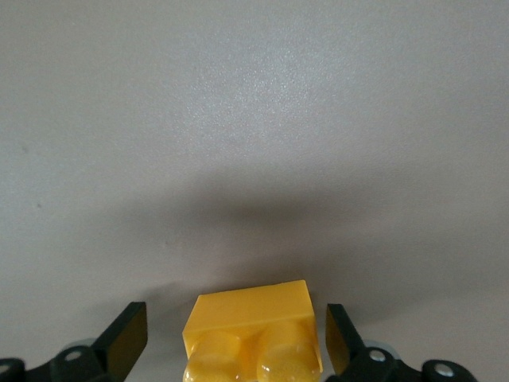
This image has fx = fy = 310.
**Question:** How far off is the yellow block at (253, 333) from the hand's fingertips? No need to be exact. Tell me briefly.
**Answer:** Approximately 1 inch.

